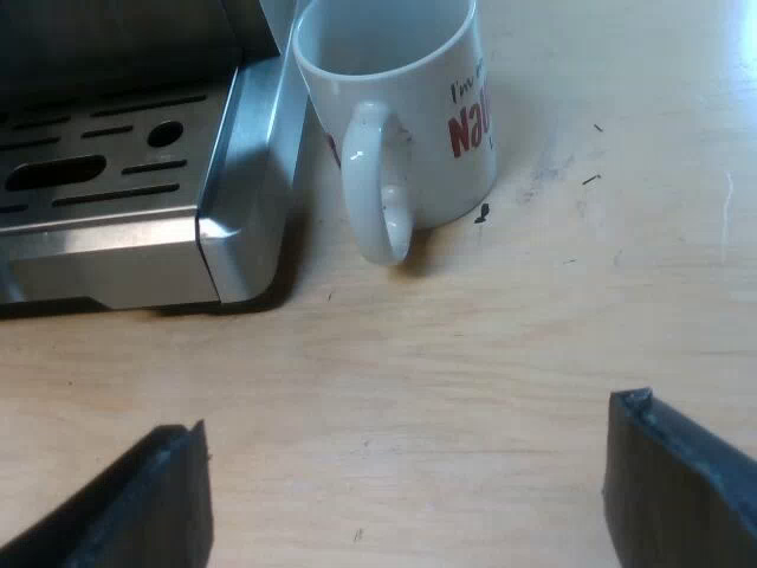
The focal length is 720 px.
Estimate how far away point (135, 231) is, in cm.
32.7
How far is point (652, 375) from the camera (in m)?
0.292
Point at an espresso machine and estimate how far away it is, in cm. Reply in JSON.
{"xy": [154, 113], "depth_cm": 37.3}
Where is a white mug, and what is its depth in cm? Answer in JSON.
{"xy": [358, 47], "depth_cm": 34.9}
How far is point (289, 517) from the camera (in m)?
0.291
